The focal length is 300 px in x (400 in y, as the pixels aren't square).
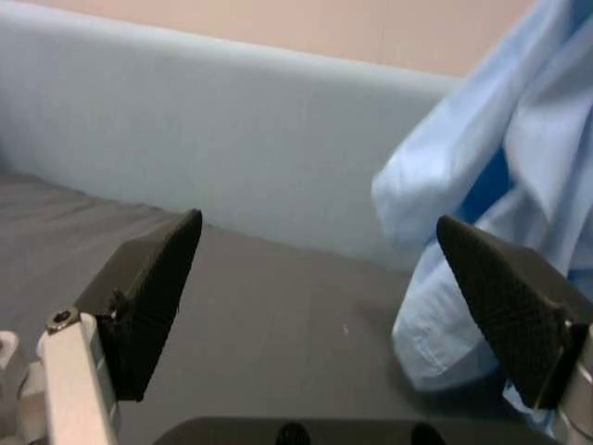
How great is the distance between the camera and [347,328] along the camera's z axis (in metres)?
0.535

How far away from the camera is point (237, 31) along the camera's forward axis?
821 mm

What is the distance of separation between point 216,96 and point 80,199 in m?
0.423

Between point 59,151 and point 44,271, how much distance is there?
0.451 m

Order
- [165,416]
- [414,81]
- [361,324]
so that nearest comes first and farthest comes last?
[165,416] → [361,324] → [414,81]

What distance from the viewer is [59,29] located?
79.4cm

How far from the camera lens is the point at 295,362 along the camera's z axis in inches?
18.24

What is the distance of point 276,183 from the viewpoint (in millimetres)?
791

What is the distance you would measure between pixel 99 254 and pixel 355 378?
1.719 ft

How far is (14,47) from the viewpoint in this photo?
817mm

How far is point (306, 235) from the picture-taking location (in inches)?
31.92

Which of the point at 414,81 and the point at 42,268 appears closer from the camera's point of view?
the point at 42,268

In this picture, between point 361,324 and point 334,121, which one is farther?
point 334,121

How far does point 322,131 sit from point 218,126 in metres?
0.270

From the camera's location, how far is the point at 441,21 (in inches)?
28.82

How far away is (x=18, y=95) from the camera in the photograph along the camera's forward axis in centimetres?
84.7

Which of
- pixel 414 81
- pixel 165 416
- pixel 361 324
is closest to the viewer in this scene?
pixel 165 416

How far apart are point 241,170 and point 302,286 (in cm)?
30.7

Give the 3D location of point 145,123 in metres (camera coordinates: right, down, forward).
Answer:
(-0.398, -0.201, 0.809)

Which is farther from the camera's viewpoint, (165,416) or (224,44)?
(224,44)

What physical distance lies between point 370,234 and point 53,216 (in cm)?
76.4

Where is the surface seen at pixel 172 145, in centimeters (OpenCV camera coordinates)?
(-32.6, -15.8, 81.1)

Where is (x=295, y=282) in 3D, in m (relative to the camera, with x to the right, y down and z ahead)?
(0.002, 0.092, 0.638)
